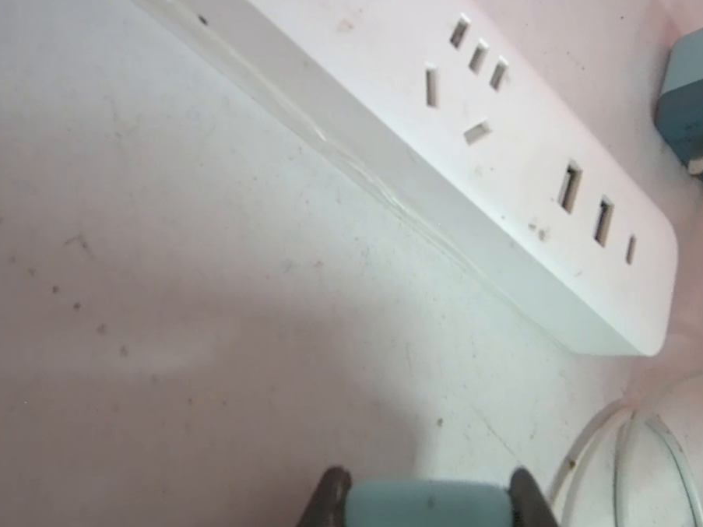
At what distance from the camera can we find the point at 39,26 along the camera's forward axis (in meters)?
0.090

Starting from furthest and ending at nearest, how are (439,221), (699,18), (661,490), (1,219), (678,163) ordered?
(699,18), (678,163), (661,490), (439,221), (1,219)

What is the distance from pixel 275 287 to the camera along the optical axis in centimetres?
10.7

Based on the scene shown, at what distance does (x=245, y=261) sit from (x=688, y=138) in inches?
6.81

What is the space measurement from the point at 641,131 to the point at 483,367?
0.372 feet

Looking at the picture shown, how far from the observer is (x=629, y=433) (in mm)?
159

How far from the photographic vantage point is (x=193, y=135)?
101 millimetres

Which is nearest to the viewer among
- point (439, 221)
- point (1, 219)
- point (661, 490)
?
point (1, 219)

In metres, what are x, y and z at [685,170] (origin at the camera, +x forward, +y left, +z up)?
(0.194, -0.137, 0.036)

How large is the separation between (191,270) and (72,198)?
0.071ft

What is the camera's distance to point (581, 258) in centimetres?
11.7

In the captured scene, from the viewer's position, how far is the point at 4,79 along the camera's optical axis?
87 mm

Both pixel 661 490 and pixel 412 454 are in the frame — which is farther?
pixel 661 490

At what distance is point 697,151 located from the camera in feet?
0.602

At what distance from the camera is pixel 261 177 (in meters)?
0.107

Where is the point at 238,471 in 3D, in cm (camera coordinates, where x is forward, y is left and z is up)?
(10.3, 1.9, -3.4)

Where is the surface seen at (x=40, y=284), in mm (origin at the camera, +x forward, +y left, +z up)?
(89, 48, -2)

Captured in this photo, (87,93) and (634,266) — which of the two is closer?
(87,93)

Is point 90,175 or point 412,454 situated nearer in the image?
point 90,175

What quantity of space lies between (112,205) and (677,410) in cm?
18.4

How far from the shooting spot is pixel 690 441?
0.178m
